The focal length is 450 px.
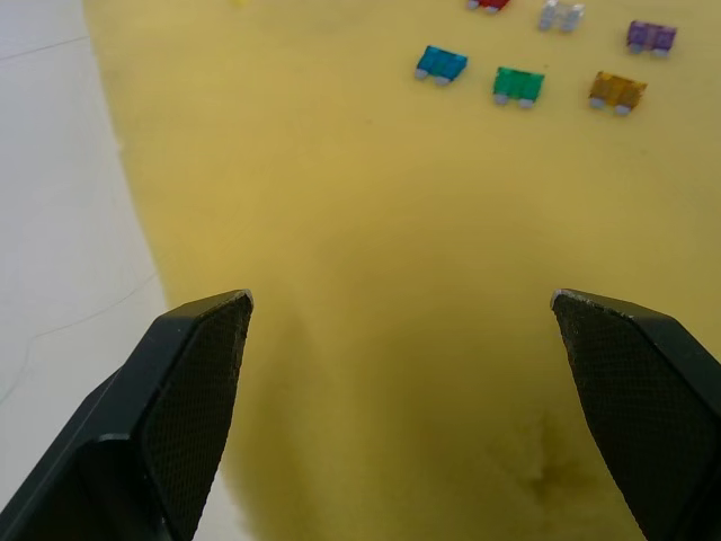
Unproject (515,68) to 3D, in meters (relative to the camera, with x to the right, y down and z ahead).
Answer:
(0.065, -0.086, 0.187)

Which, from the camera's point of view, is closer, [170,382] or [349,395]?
[170,382]

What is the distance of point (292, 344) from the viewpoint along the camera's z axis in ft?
0.382

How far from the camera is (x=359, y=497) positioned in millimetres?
94

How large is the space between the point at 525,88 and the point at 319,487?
0.525 feet

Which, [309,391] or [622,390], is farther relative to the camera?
[309,391]

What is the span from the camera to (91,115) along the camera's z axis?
200mm

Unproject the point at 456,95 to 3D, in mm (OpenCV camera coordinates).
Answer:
(39, -71, 180)

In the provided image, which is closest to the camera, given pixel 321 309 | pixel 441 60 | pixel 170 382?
pixel 170 382

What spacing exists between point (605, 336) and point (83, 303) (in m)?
0.145

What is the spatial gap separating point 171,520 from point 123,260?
10.7 cm

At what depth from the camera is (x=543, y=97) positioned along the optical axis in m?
0.175

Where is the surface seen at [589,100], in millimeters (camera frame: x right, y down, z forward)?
(89, -66, 171)

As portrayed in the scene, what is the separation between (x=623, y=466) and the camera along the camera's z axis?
0.073 meters

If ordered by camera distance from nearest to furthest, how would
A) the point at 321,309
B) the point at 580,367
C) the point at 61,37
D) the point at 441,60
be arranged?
the point at 580,367
the point at 321,309
the point at 441,60
the point at 61,37

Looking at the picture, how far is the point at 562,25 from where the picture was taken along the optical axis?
0.650ft

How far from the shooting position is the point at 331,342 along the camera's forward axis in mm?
115

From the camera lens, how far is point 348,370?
11.1 cm

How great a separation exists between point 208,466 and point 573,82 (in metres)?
0.188

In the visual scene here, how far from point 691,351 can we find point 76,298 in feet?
0.526

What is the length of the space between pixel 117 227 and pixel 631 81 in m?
0.200

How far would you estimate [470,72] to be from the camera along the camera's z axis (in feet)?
0.617

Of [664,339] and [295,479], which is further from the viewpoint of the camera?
[295,479]
